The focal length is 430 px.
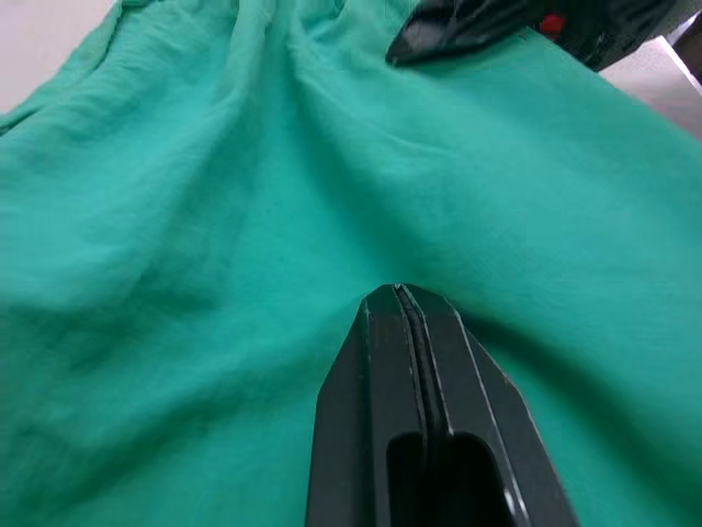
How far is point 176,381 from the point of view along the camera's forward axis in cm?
7.7

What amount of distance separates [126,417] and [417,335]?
51 mm

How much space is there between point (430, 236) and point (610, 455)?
5.1 cm

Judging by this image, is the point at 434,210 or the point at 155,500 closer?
the point at 155,500

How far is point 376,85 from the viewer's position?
0.140 m

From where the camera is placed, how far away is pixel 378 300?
3.10 inches

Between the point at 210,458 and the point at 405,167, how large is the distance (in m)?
0.076

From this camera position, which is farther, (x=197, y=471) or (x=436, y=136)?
(x=436, y=136)

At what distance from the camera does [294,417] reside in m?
0.080

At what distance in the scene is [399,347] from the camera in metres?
0.067

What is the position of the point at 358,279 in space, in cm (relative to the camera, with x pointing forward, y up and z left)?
(10.0, -0.4, -0.2)

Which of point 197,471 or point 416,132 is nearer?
point 197,471

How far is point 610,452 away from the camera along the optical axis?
0.234 ft

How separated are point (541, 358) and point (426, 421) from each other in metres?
0.031

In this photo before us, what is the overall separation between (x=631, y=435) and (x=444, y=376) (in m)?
0.035

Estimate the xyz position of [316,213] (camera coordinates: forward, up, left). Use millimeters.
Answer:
(112, 13, 9)

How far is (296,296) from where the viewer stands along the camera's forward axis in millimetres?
97

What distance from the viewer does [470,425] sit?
5.8 centimetres

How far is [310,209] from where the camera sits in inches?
4.44

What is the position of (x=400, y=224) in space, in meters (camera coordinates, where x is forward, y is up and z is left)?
(0.099, 0.009, -0.011)
